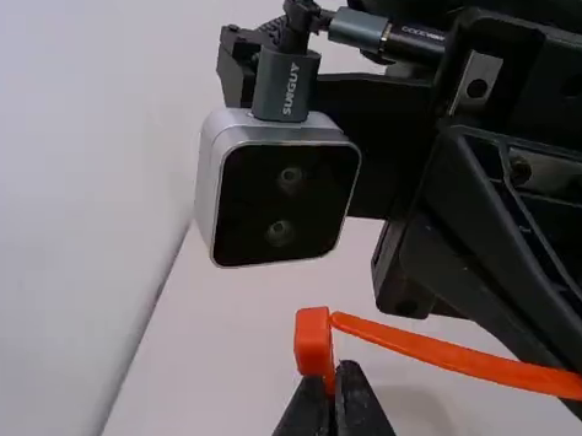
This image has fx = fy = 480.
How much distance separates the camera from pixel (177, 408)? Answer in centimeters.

Around 57.9 centimeters.

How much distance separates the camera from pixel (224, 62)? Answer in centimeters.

Around 15.2 centimeters.

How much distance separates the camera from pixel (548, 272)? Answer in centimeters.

Around 10.3 centimeters.

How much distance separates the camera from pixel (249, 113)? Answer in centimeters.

Around 13.5 centimeters.

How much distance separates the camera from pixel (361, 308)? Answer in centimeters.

Around 66.4 centimeters.

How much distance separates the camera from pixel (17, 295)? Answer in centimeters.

Around 50.5 centimeters.

